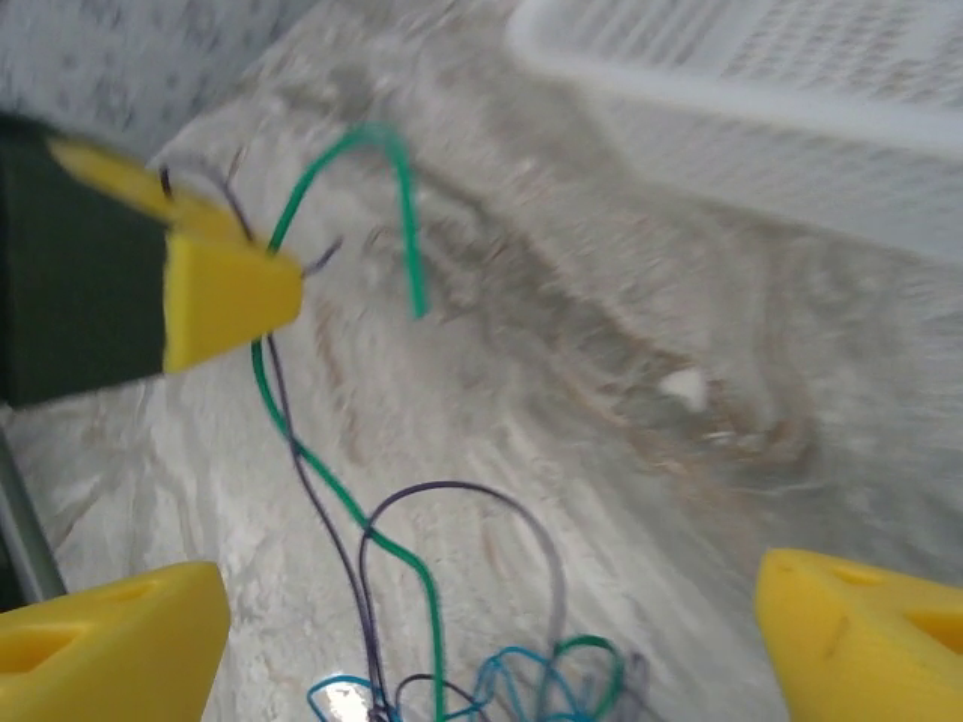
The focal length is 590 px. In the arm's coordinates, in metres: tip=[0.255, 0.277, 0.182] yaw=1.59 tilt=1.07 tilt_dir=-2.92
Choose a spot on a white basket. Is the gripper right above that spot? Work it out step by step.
White basket: pixel (807, 112)
Where the gripper would land: (634, 677)
Gap right in the picture: about 0.091 m
Gap up in the picture: about 0.139 m
Picture right, in the arm's axes = (cos(yaw), sin(yaw)) = (cos(1.59), sin(1.59)) = (-0.019, 1.000)
Picture up, in the arm's axes = (-sin(yaw), cos(yaw)) = (-1.000, -0.019)
Move = gap right * picture right + gap up * picture up = 0.091 * (-0.019, 1.000) + 0.139 * (-1.000, -0.019) = (-0.141, 0.088) m
Target = tip + move = (0.255, 0.277) + (-0.141, 0.088) = (0.114, 0.365) m
Length of the move = sqrt((-0.141)^2 + 0.088^2) = 0.166 m
Lined up (within 0.02 m)? 0.166 >= 0.02, so no
